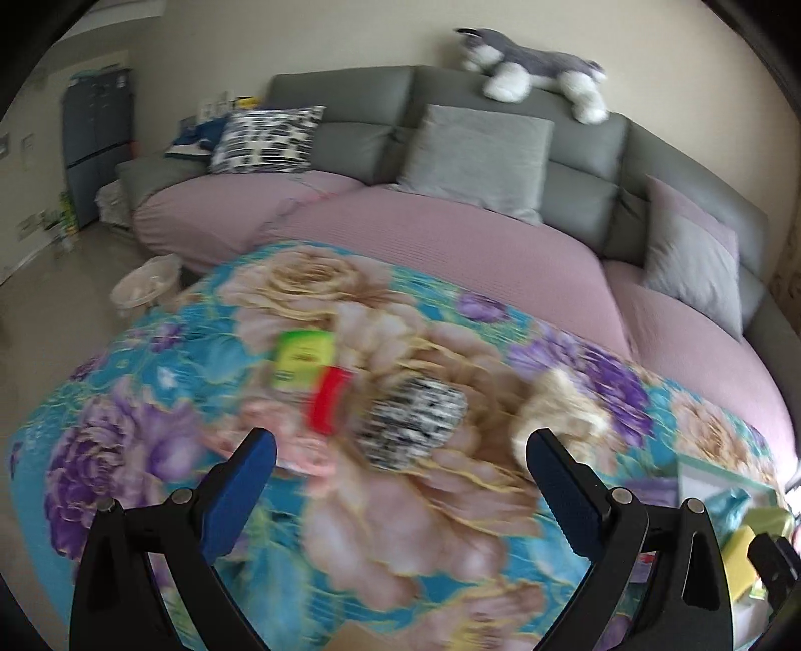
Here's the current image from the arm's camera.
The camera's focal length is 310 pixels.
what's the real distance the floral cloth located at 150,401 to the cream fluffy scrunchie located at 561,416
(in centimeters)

Just about 36.2cm.

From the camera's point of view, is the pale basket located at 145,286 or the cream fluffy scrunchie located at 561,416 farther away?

The pale basket, I'd say.

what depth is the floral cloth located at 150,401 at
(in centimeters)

About 21.4cm from the camera.

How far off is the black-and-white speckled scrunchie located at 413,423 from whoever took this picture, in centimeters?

That's 20.8cm.

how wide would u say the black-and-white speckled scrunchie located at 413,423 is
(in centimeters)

I'd put it at 5.4cm.

